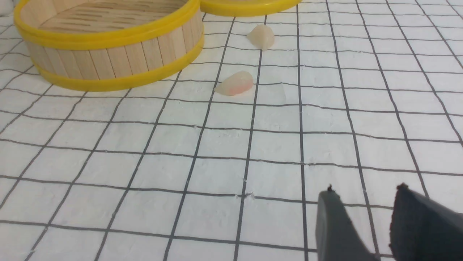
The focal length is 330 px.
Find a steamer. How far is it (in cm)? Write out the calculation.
Location: (108, 61)
Edge pixels: (26, 45), (203, 45)
Size in pixels = 203 - 26 = 177 px
True size ≈ 20.6 cm
Depth = focal length * true size / size in pixels = 330 * 20.6 / 177 = 38.4 cm
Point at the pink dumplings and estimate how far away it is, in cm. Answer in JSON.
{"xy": [234, 83], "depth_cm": 37.5}
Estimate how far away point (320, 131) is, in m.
0.312
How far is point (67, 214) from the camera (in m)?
0.262
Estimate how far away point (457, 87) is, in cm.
34.9
